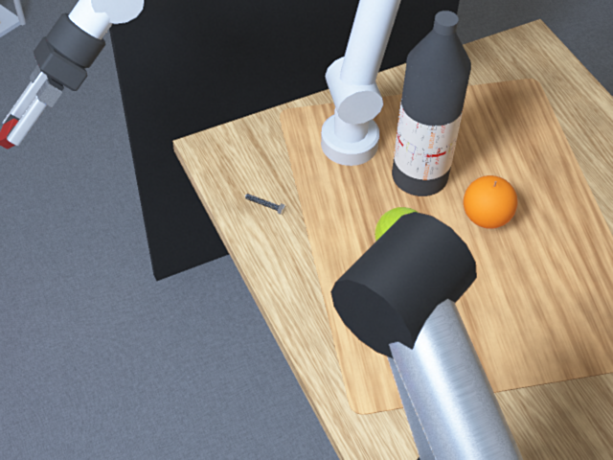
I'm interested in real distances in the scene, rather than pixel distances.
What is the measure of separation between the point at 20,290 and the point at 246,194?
96.9 centimetres

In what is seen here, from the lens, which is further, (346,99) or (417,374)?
(346,99)

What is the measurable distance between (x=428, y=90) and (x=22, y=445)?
1197 millimetres

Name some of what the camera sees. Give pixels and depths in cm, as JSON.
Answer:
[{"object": "bottle", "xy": [431, 109], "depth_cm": 135.8}]

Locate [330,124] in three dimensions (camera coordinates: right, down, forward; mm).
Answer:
(38, -165, 1546)

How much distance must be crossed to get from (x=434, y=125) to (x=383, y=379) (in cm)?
35.8

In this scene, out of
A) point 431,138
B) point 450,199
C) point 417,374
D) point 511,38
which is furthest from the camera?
point 511,38

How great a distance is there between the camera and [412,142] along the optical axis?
55.99 inches

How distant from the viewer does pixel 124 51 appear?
172.6 cm

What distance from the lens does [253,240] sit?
4.769 feet

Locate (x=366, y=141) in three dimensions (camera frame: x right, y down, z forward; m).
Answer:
(0.092, -0.136, 1.526)

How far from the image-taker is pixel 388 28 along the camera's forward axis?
135.5cm

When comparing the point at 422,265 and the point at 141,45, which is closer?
the point at 422,265

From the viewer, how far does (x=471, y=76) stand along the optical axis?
1.671 metres

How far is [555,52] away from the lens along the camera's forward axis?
5.612 ft

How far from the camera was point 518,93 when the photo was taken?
164.4 centimetres

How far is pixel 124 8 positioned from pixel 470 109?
1.961 ft

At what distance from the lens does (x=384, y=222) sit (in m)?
1.395
